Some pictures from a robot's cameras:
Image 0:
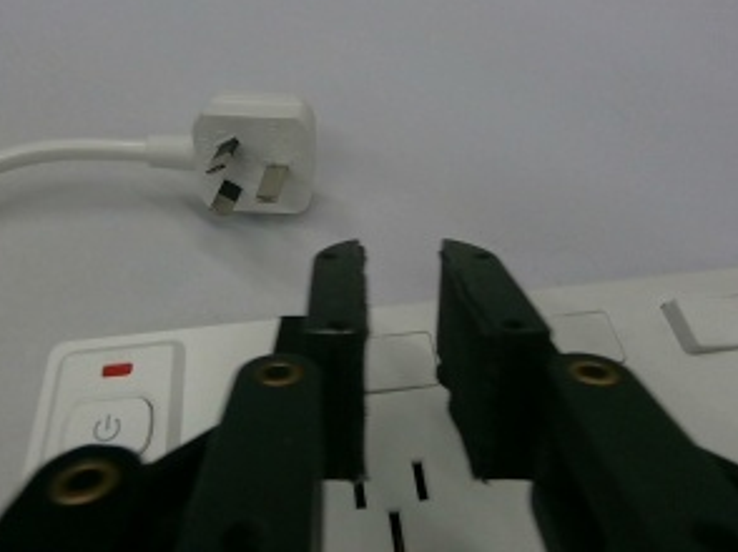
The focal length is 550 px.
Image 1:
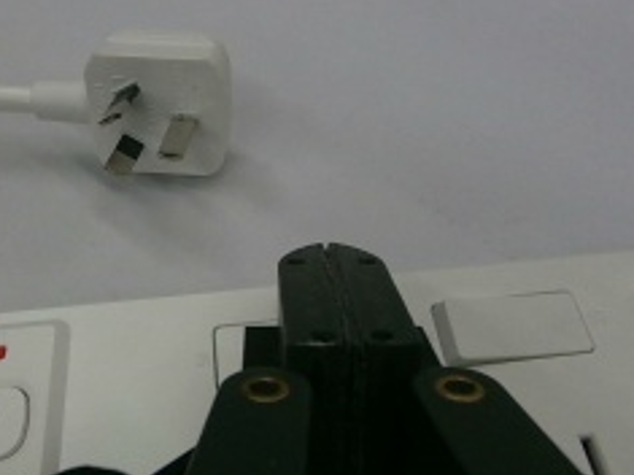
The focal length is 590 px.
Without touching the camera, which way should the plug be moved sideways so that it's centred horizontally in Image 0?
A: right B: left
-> A: right
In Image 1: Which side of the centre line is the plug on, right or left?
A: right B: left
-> B: left
